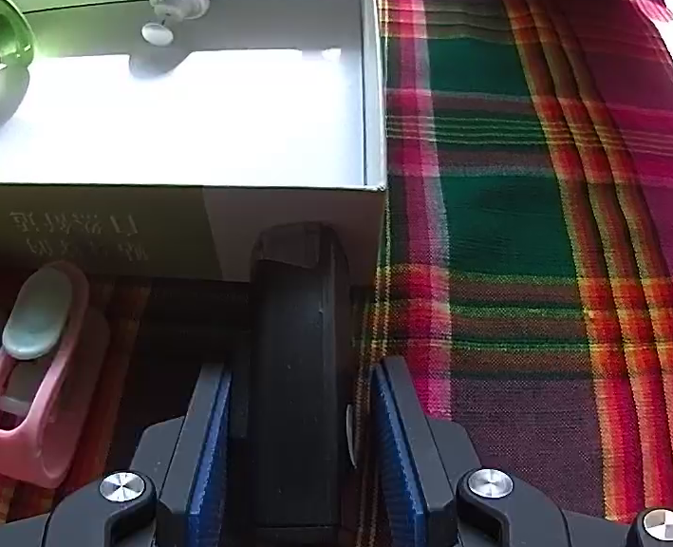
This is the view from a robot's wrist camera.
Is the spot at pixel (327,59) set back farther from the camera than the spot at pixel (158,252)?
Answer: Yes
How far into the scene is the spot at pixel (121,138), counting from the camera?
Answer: The depth of the spot at pixel (121,138) is 0.177m.
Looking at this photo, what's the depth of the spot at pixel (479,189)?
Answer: The z-distance from the camera to the spot at pixel (479,189) is 0.167m.
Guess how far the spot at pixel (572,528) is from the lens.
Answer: The spot at pixel (572,528) is at a depth of 0.075m.
